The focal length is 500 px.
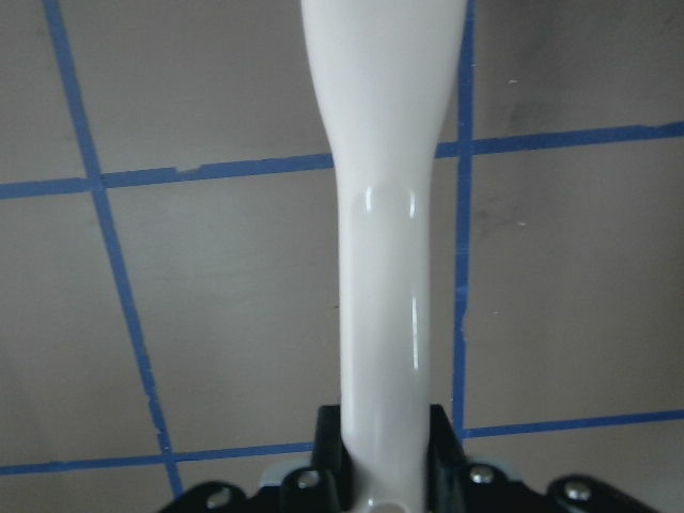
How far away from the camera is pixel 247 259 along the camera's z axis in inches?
13.85

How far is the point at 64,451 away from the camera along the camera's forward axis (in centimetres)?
41.4

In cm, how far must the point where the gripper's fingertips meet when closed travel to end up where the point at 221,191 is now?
22.1

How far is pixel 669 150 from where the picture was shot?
1.083 feet

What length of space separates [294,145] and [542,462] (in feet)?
1.13

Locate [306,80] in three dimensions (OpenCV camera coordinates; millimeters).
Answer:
(-23, -110, 308)

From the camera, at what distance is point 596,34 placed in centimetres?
30.2

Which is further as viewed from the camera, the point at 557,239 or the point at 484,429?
the point at 484,429

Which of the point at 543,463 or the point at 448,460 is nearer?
the point at 448,460

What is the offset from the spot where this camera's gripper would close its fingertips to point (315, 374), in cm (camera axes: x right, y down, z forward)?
(-3.4, 3.4, 23.1)

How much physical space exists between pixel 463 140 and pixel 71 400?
0.36 m

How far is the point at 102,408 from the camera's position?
1.307 ft

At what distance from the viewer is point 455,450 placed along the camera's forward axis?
5.03 inches

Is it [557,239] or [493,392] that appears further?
[493,392]

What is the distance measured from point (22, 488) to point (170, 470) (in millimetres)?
132

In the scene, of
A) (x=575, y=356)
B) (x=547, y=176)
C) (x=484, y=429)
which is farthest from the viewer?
(x=484, y=429)

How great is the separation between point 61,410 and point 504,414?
1.186 feet

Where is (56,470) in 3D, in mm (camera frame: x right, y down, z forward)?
(-246, 182, 422)

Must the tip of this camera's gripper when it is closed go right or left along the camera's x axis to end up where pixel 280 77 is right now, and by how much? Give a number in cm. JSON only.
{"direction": "left", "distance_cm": 5.1}

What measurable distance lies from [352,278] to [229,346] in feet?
0.90

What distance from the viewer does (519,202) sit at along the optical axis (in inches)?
13.44

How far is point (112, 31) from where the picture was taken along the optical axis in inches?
11.56

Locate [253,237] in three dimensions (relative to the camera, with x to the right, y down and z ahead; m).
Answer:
(-0.063, -0.014, 0.346)

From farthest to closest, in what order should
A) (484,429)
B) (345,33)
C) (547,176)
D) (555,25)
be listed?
(484,429) > (547,176) > (555,25) > (345,33)

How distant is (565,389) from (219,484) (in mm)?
364

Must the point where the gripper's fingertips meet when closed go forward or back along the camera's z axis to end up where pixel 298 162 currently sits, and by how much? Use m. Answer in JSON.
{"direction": "forward", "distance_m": 0.166}

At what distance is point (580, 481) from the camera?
106 millimetres
